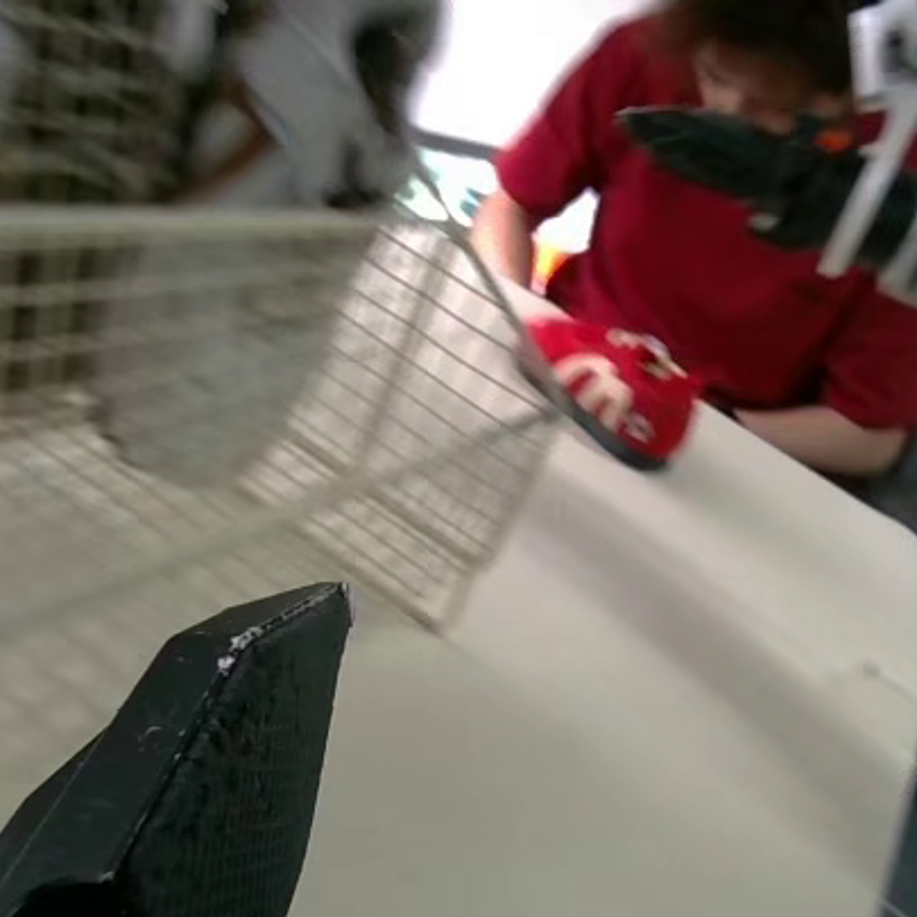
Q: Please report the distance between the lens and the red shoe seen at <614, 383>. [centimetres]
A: approximately 57.8 centimetres
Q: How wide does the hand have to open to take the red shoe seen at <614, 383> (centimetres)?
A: approximately 7.7 centimetres
